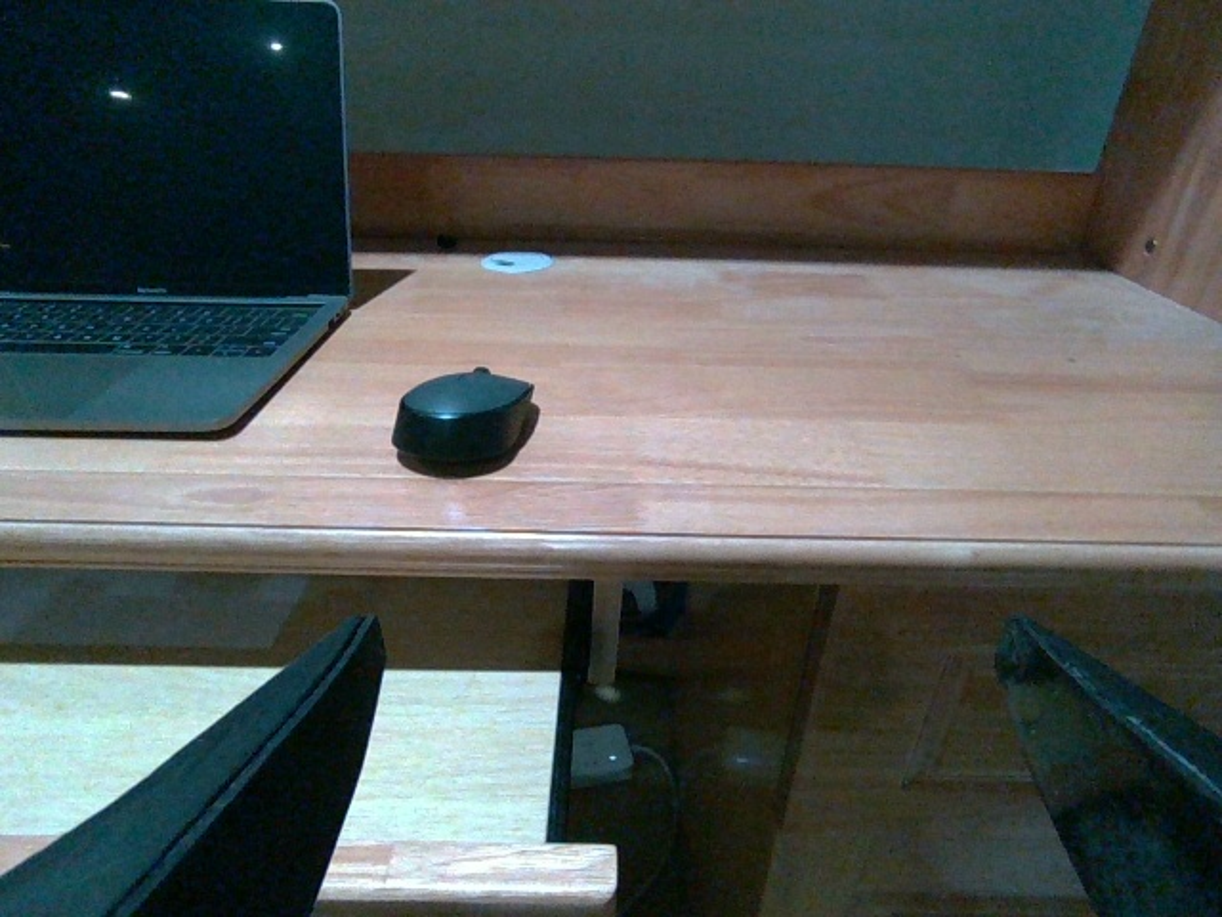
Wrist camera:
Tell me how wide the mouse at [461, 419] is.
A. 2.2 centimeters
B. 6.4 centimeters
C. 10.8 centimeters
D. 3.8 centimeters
B. 6.4 centimeters
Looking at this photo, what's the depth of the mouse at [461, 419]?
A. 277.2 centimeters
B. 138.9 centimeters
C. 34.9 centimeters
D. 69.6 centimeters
C. 34.9 centimeters
